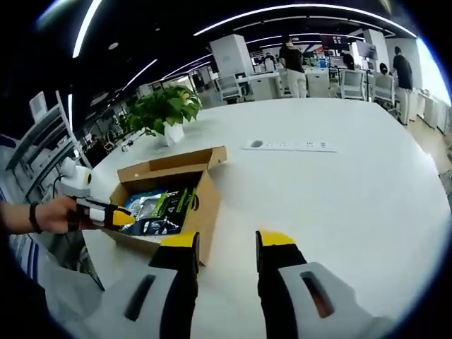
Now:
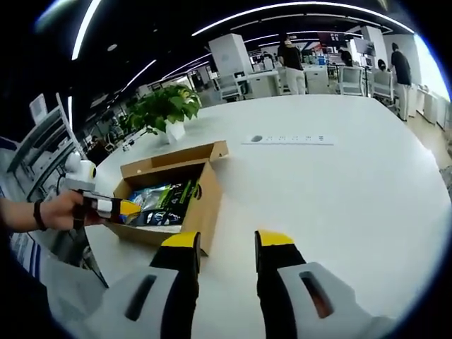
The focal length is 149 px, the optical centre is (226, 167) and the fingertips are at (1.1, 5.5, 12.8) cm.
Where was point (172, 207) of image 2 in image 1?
[169, 215]
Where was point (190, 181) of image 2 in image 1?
[186, 189]
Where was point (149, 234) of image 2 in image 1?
[145, 244]
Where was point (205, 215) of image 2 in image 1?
[203, 224]
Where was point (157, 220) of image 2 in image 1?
[154, 229]
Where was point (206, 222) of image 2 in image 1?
[204, 230]
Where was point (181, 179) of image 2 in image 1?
[178, 185]
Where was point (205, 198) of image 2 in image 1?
[202, 207]
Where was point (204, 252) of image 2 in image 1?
[201, 263]
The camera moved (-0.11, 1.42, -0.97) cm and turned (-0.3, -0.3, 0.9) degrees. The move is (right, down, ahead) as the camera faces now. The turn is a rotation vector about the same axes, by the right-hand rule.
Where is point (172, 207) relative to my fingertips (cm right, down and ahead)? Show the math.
Same point in image 1: (169, 215)
Lens distortion: small
Without the rotation = (169, 215) rotated by (0.3, 0.3, -0.9) degrees = (171, 215)
Shift in y = 215 - 207 = 8 px, too small to triangulate
Estimated depth ~ 24.9 cm
Right of the camera ~ -9.7 cm
Down from the camera ~ 7.3 cm
Offset = (right, down, depth) - fingertips = (-9.7, 7.3, 24.9) - (1.1, 5.5, 12.8) = (-10.8, 1.8, 12.1) cm
Between the fingers? no
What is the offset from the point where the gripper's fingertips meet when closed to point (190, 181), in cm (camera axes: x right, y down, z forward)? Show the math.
Same point in image 1: (186, 189)
Lens distortion: small
Without the rotation = (186, 189) rotated by (0.3, 0.3, -0.9) degrees = (187, 189)
Shift in y = 189 - 181 = 8 px, too small to triangulate
Estimated depth ~ 31.0 cm
Right of the camera ~ -7.7 cm
Down from the camera ~ 3.0 cm
Offset = (right, down, depth) - fingertips = (-7.7, 3.0, 31.0) - (1.1, 5.5, 12.8) = (-8.8, -2.5, 18.2) cm
Between the fingers? no
